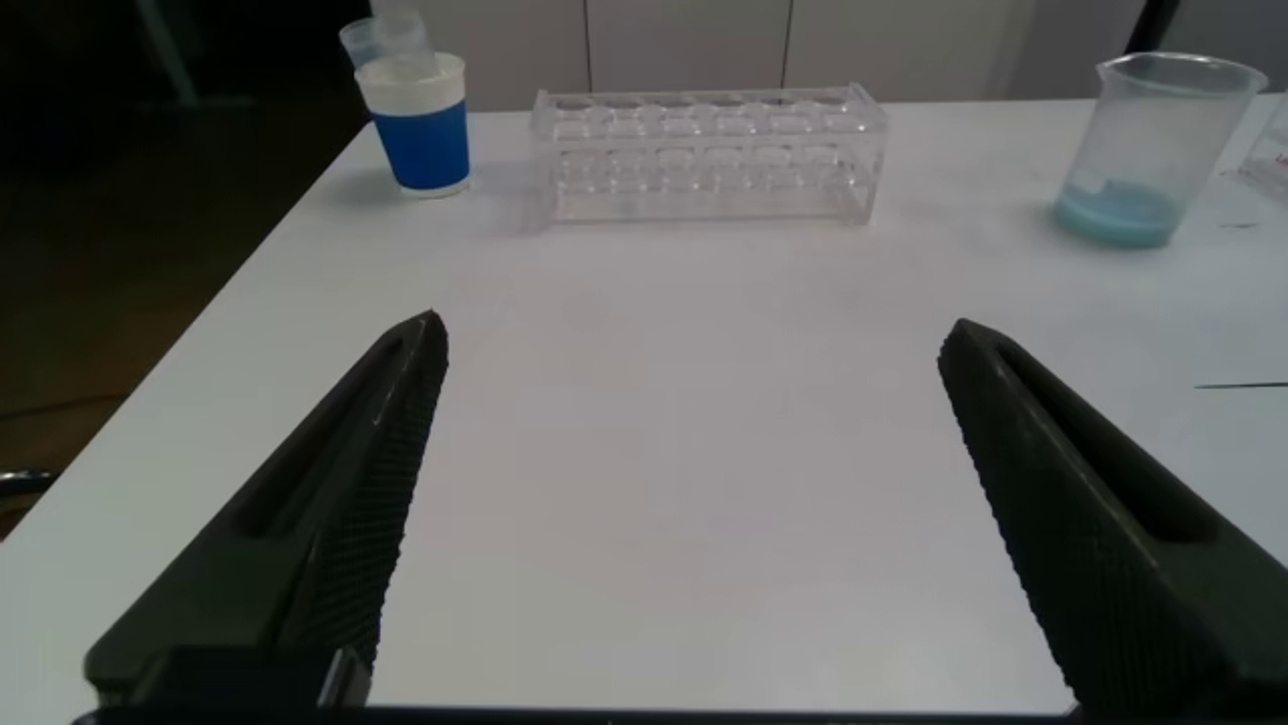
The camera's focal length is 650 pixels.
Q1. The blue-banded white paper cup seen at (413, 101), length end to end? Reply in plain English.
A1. About 0.089 m, I think.

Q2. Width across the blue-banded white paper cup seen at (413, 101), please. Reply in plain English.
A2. 0.062 m, roughly.

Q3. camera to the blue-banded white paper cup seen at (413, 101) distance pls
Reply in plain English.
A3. 0.455 m, roughly.

